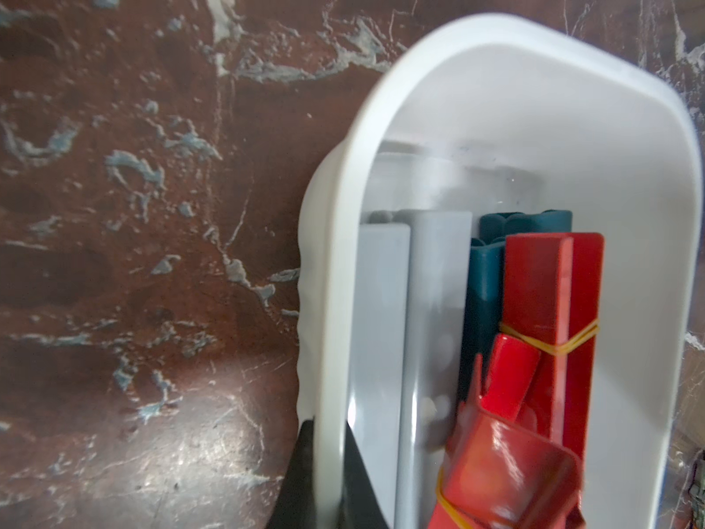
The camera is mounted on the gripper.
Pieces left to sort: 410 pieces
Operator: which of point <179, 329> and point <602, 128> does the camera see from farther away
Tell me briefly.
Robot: It would be point <602, 128>.
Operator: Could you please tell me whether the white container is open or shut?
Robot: It is open.
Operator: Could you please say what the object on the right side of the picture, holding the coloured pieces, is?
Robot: It is a white plastic container with rounded corners.
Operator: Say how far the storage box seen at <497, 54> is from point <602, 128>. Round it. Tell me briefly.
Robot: 8cm or so.
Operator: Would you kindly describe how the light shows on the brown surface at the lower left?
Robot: There is a soft, bright reflection of light on the shiny surface there.
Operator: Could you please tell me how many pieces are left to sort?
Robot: There are 410 pieces left to sort.
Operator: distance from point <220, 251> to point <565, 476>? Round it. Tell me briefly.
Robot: ~13cm
